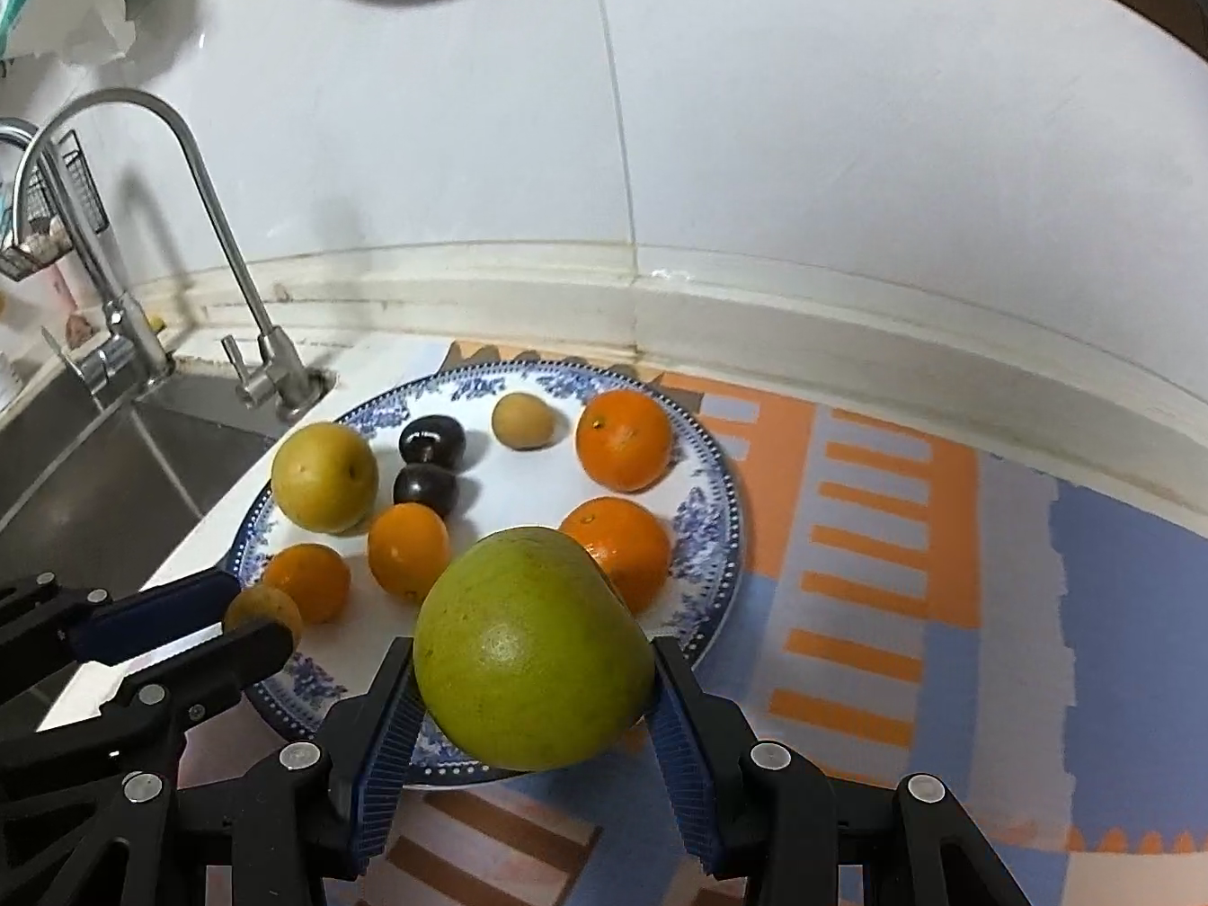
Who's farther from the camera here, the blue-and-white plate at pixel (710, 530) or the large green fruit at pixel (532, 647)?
The blue-and-white plate
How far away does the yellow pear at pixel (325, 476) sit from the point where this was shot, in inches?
8 in
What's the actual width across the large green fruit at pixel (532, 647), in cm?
4 cm
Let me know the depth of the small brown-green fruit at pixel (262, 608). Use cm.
15 cm
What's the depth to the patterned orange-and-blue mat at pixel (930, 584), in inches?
7 in
